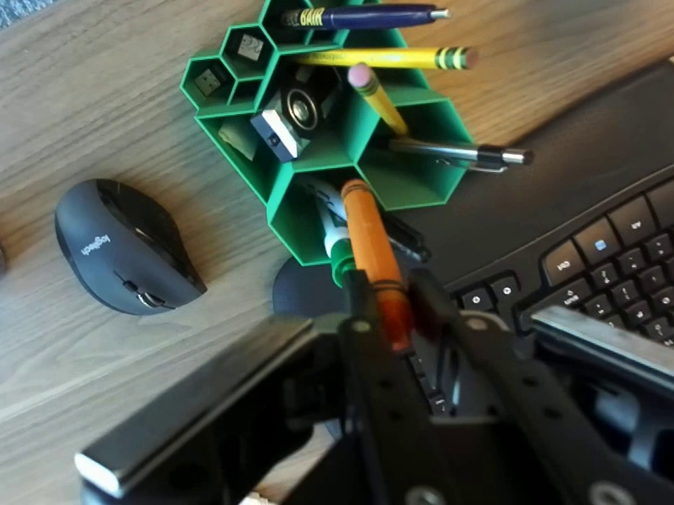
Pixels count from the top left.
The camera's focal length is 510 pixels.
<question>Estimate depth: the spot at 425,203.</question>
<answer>10.2 inches</answer>
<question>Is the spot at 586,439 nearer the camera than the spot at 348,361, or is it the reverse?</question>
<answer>the spot at 586,439</answer>
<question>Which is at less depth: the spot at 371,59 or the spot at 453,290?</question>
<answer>the spot at 371,59</answer>
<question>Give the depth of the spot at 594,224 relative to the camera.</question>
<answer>13.2 inches</answer>
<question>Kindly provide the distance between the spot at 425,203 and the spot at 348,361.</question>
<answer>6.3 inches</answer>
